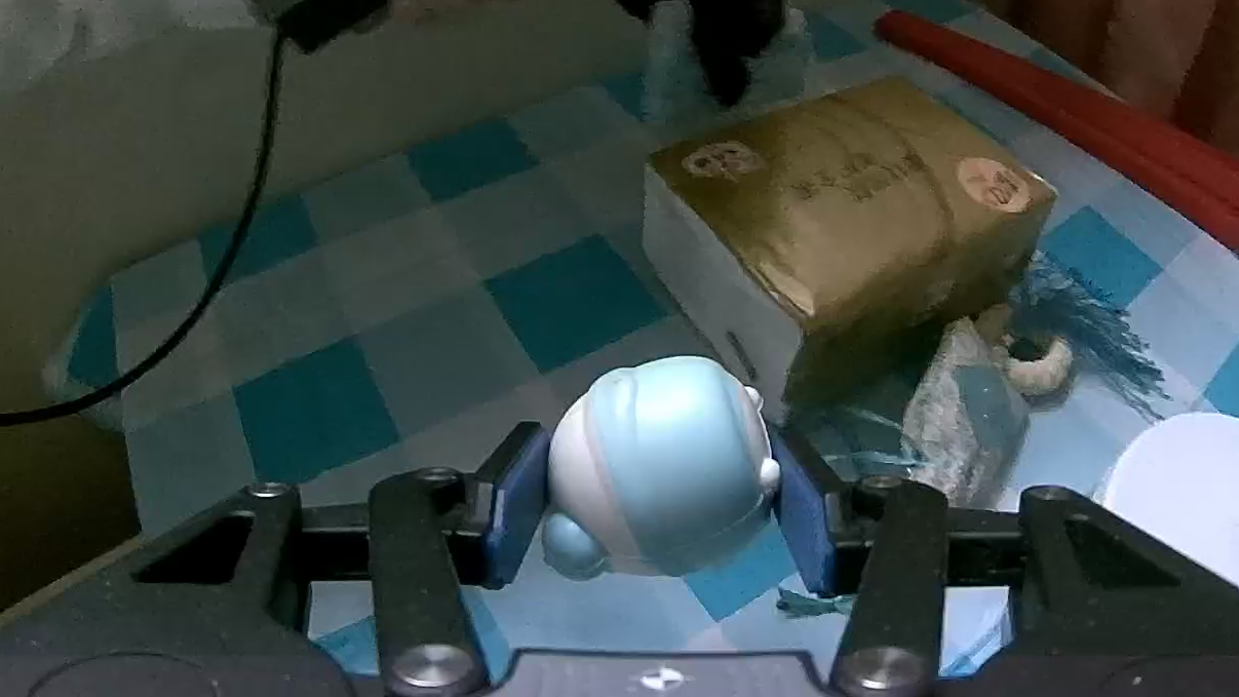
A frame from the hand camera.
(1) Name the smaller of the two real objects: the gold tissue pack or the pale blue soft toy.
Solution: the pale blue soft toy
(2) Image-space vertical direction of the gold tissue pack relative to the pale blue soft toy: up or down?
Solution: up
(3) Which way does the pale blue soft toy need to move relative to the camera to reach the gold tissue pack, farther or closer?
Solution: farther
